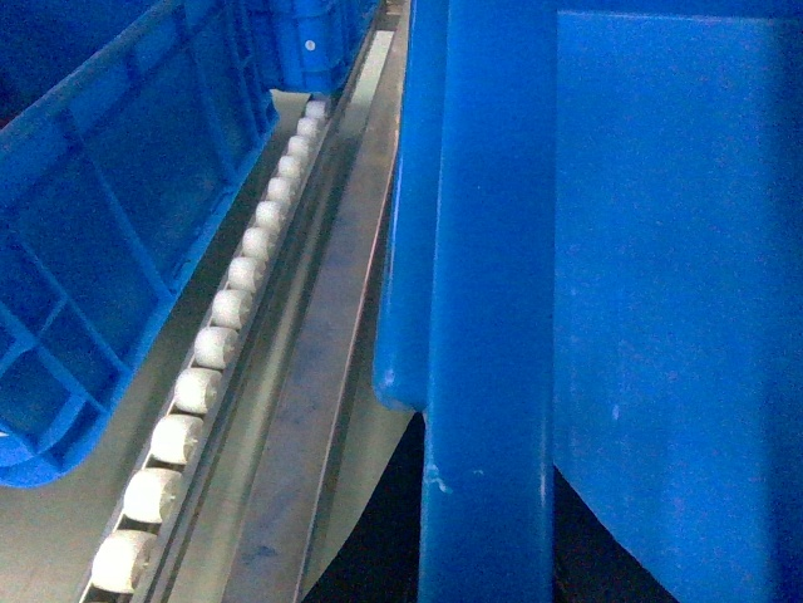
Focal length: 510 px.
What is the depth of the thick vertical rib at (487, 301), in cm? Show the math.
Real size ≈ 1.5 cm
Edges: (431, 301), (552, 302)
Size in the image = sqrt((552 - 431)^2 + (302 - 301)^2) = 121 px
Distance from the camera = focal length * real size / size in the image = 510 * 1.5 / 121 = 6.3 cm
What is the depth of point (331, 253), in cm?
37.5
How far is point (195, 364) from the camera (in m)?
0.366
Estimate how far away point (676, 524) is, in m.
0.202
